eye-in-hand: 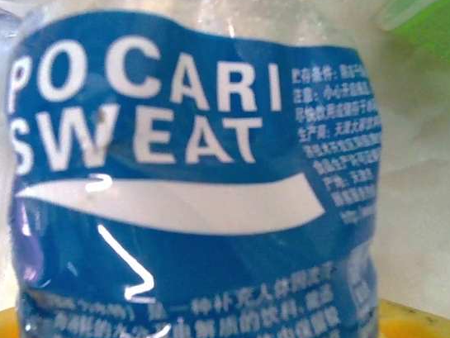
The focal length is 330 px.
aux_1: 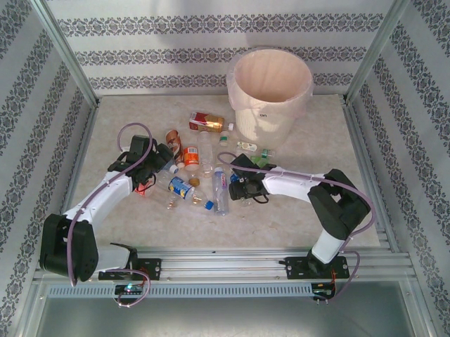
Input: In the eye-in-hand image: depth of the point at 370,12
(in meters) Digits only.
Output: 0.089
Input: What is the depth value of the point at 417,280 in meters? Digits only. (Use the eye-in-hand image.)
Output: 0.095
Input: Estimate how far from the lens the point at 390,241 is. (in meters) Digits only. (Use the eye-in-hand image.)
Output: 0.094
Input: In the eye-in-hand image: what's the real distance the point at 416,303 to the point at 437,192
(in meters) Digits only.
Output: 0.033
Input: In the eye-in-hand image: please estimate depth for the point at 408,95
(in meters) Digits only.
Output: 0.091
